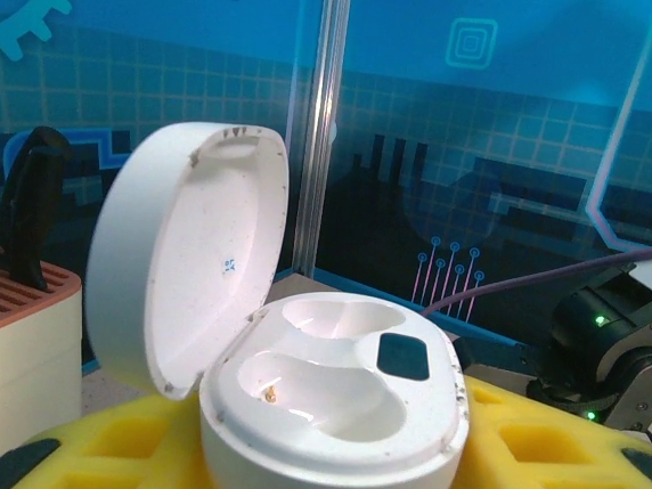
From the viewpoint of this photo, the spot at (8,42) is 42.0 cm away.
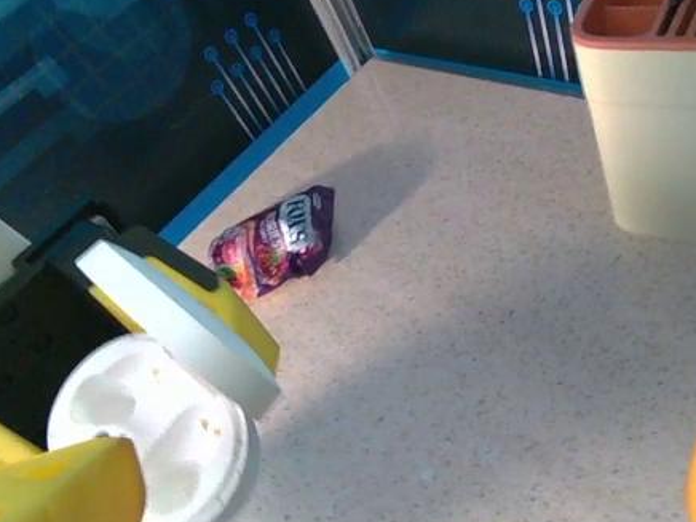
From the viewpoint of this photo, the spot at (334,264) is 65.9 cm away.
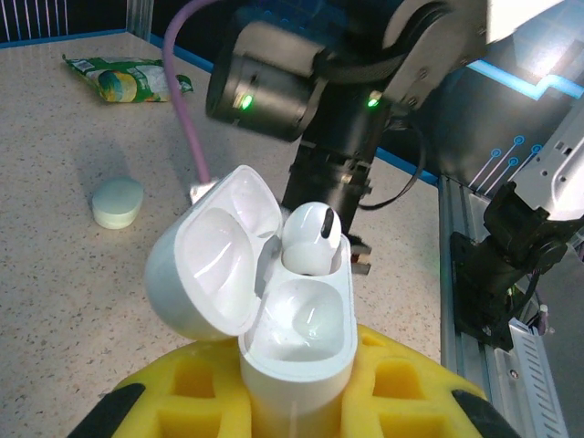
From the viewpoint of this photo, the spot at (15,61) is 50.1 cm away.
